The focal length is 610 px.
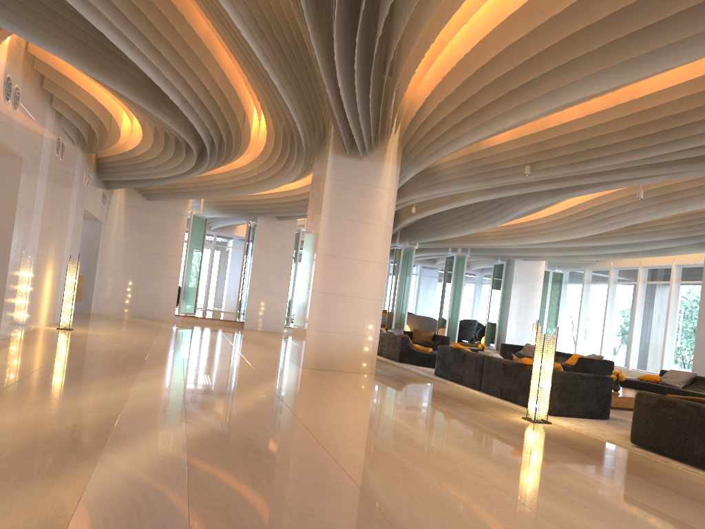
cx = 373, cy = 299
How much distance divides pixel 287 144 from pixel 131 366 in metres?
5.73

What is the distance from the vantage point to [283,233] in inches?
763

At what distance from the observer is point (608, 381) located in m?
7.99

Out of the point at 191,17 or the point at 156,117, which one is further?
the point at 156,117

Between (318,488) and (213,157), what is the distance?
10.3 m

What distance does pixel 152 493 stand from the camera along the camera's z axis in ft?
10.3

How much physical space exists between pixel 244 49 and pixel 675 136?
17.0ft

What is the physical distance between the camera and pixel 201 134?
32.2ft

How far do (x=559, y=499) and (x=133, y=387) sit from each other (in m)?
4.27

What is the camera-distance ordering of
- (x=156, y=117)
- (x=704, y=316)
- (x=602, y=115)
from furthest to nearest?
1. (x=704, y=316)
2. (x=156, y=117)
3. (x=602, y=115)

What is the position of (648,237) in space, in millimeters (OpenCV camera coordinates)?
(6512, -1465, 14481)

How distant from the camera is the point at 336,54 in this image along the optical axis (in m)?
6.11

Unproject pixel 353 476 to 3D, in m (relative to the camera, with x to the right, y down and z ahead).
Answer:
(-0.13, 1.13, 3.90)

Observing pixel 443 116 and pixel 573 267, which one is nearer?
pixel 443 116

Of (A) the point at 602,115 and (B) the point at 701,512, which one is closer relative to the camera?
(B) the point at 701,512

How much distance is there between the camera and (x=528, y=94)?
6.76 metres

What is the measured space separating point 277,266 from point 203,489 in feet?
53.5

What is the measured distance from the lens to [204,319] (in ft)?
62.3

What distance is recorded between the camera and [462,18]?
6154mm

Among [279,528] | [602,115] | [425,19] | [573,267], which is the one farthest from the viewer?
[573,267]

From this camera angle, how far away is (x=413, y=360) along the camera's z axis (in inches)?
511

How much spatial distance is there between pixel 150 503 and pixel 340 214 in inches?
294

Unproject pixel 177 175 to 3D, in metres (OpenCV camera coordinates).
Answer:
(-4.59, -2.92, 14.31)
